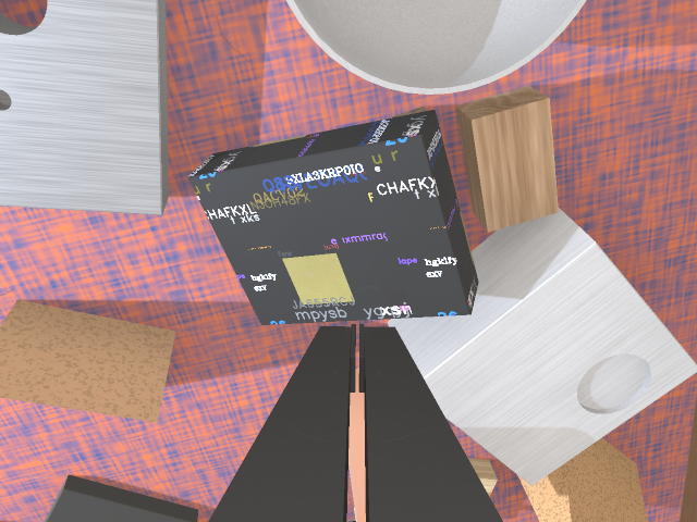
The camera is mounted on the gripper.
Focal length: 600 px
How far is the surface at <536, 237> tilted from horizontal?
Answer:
90 deg
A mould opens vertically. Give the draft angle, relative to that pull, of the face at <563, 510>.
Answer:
0 deg
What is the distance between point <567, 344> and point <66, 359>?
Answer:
8.0 in
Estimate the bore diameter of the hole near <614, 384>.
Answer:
1.3 in
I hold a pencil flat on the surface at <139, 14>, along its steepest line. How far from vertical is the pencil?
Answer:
90 deg
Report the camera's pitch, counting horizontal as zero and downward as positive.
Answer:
60 deg
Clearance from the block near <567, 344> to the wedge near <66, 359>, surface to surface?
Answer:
3.9 in
